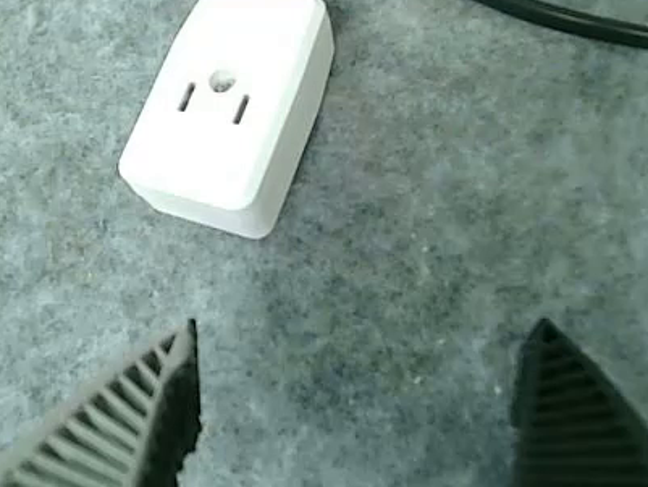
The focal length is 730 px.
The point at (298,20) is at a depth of 14.4 cm.
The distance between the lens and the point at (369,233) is 15.1 cm.
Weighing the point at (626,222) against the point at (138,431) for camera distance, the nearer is the point at (138,431).
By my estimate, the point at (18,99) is 17.2 cm from the camera.
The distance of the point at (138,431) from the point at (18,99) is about 10.9 cm.
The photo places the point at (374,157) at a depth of 15.5 cm.
